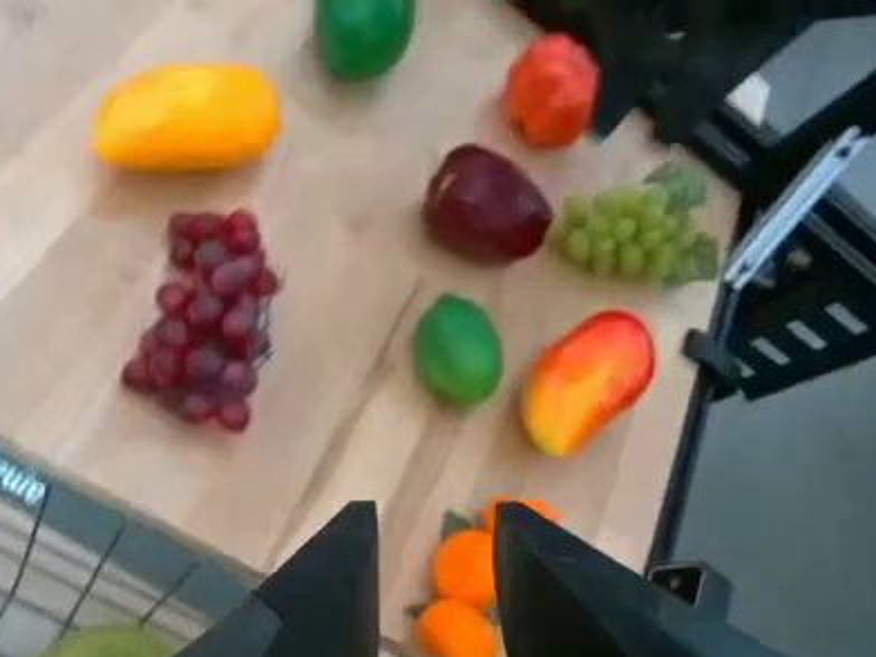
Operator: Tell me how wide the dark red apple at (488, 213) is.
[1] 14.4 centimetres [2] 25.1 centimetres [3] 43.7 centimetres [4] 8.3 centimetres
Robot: [4]
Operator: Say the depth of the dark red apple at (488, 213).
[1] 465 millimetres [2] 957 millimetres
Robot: [1]
